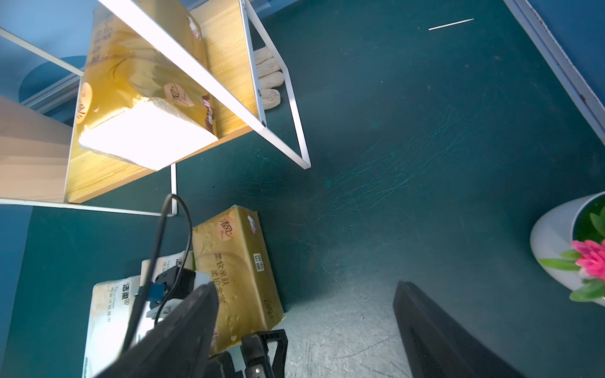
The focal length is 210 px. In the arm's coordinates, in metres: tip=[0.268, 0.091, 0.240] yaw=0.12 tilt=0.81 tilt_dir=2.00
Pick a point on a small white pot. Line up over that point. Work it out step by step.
Small white pot: pixel (551, 235)
Going straight down, the gripper lands at: (352, 266)
Gap right in the image: about 0.199 m
Gap up in the image: about 0.035 m
Image right, in the arm's axes = (cos(yaw), sin(yaw)) = (cos(0.12), sin(0.12)) = (0.993, 0.120)
Image up, in the arm's axes = (-sin(yaw), cos(yaw)) = (-0.120, 0.993)
Move = gap right * image right + gap up * image up = 0.199 * (0.993, 0.120) + 0.035 * (-0.120, 0.993) = (0.193, 0.059) m
New position = tip + move = (0.268, 0.091) + (0.193, 0.059) = (0.461, 0.150) m
Distance to move = sqrt(0.193^2 + 0.059^2) = 0.202 m
Lined up before the move (within 0.02 m)? 0.202 >= 0.02, so no
